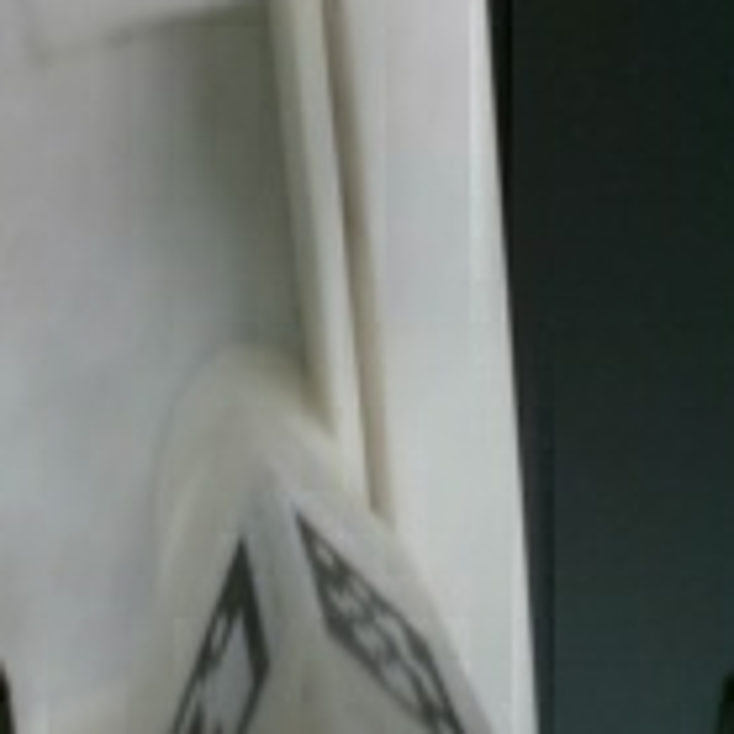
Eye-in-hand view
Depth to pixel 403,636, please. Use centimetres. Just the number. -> 9.7
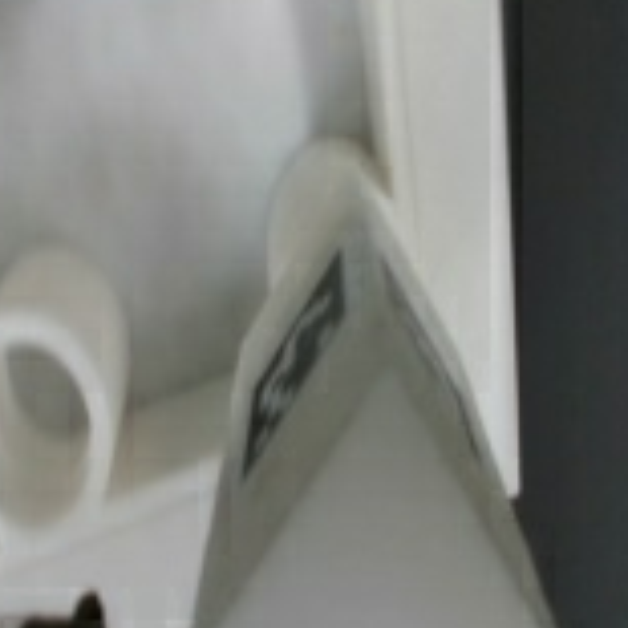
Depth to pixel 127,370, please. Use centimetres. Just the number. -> 15.9
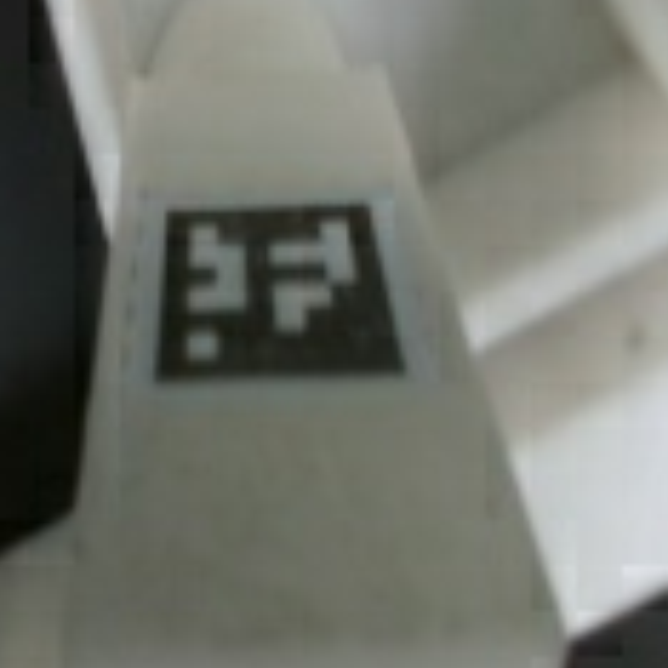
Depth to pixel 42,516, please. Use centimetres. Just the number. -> 15.0
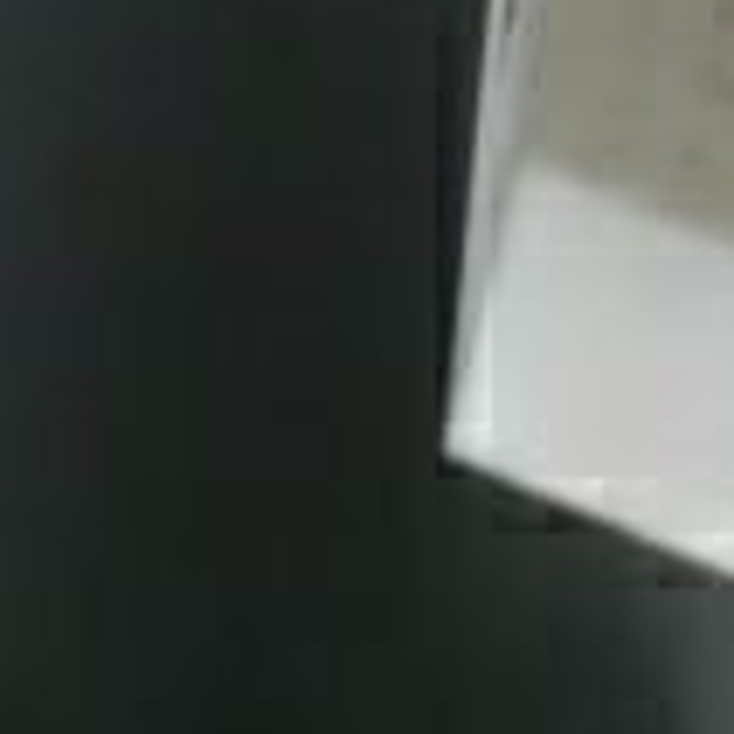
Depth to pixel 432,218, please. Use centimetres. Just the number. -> 22.6
